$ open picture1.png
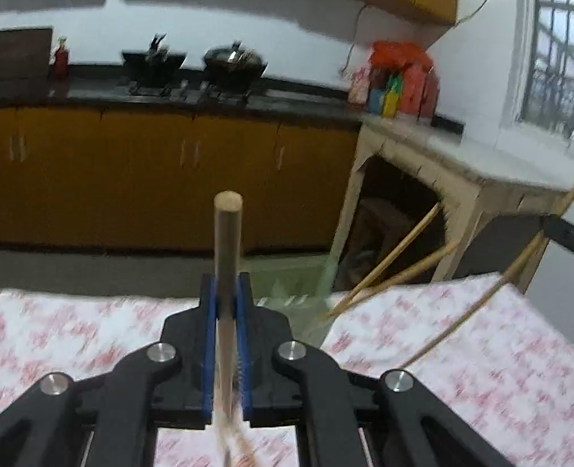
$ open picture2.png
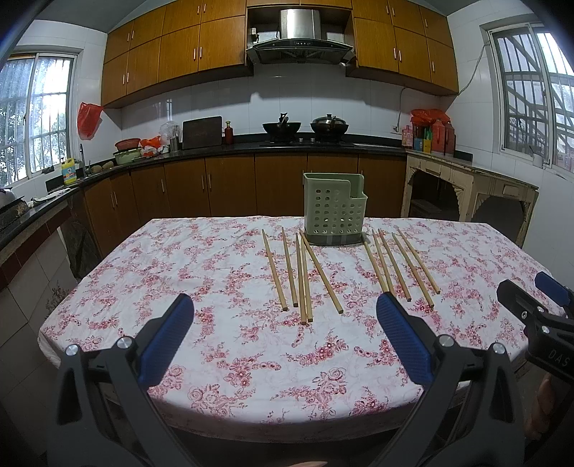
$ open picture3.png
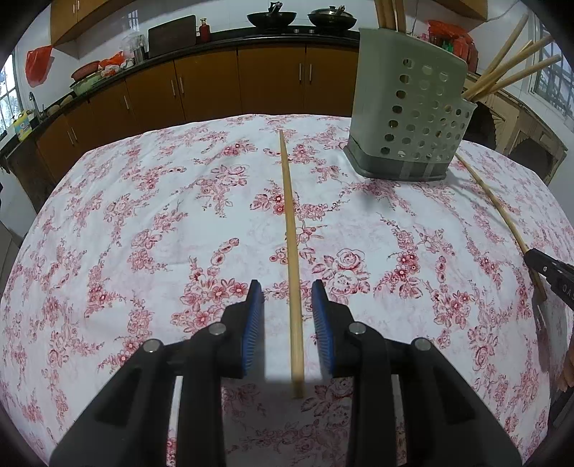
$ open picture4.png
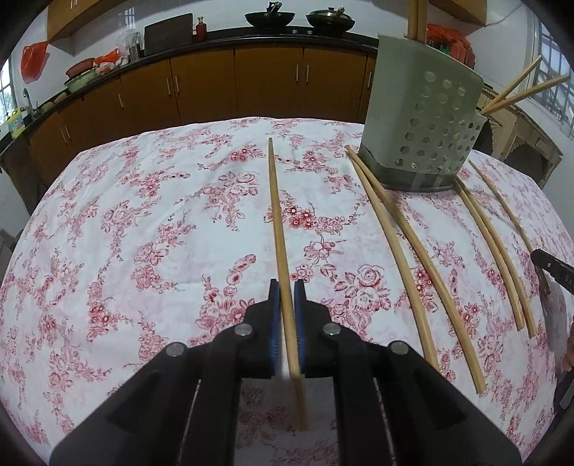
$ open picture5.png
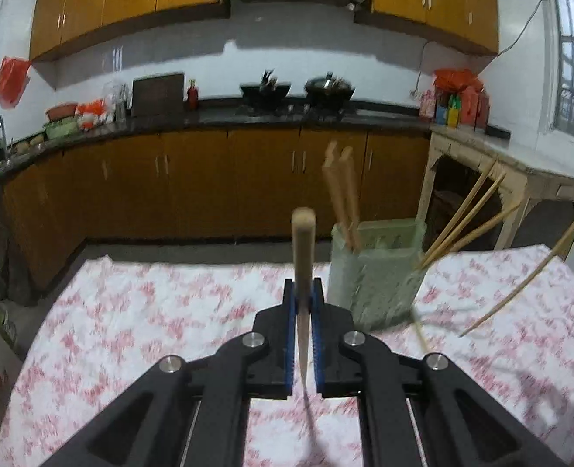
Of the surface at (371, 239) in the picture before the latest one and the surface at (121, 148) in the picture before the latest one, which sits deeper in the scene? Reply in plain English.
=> The more distant is the surface at (121, 148) in the picture before the latest one.
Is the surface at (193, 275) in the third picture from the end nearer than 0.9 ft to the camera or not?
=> Yes.
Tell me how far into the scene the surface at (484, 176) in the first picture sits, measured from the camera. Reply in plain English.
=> About 3.0 ft from the camera.
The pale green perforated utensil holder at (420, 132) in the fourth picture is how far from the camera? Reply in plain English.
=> I'd estimate 0.5 ft.
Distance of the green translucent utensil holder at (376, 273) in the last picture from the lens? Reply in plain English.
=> It's about 1.0 ft away.
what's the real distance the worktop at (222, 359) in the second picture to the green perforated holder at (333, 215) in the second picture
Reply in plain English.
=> Approximately 1.1 ft.
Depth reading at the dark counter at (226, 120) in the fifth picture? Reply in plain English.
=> Depth: 4.3 ft.
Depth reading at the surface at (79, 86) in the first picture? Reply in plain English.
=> Roughly 4.2 ft from the viewpoint.
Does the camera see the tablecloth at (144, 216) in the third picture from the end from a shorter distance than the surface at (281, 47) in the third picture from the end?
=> Yes.
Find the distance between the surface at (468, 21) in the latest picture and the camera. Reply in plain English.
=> 3.6 ft or so.
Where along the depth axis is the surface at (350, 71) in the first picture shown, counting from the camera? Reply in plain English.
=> I'd estimate 6.7 ft.
